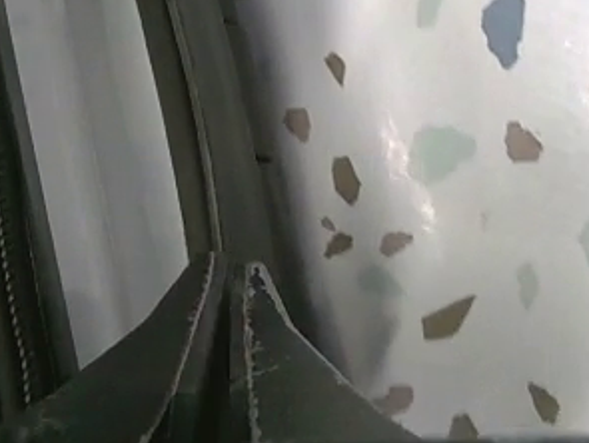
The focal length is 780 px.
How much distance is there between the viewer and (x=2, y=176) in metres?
0.122

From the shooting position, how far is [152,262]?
15.6cm

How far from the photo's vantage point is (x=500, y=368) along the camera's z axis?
0.205m

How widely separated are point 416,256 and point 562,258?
0.039 metres

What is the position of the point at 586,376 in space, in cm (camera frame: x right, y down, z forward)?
(7.1, 3.7, 19.4)

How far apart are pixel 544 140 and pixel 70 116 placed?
11.5cm

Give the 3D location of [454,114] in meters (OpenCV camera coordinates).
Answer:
(0.042, -0.028, 0.205)

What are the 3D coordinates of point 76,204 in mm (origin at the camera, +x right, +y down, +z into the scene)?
(-40, -3, 141)

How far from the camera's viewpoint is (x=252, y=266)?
0.444 ft

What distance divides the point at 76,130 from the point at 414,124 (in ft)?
0.328

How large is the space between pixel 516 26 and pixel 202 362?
0.447 feet

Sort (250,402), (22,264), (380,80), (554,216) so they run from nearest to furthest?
1. (250,402)
2. (22,264)
3. (554,216)
4. (380,80)

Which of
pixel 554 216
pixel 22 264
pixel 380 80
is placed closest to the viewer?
pixel 22 264

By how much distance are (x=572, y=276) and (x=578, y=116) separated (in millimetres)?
39

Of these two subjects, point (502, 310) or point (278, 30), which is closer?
point (502, 310)

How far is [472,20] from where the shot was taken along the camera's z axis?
0.200 m

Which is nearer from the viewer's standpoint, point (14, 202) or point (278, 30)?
point (14, 202)

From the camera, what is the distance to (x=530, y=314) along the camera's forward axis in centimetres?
20.0

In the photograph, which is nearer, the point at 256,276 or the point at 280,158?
the point at 256,276

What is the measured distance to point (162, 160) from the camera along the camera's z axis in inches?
6.29

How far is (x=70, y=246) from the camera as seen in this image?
13.7 centimetres

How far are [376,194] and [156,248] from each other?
0.266 feet

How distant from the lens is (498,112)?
0.652ft
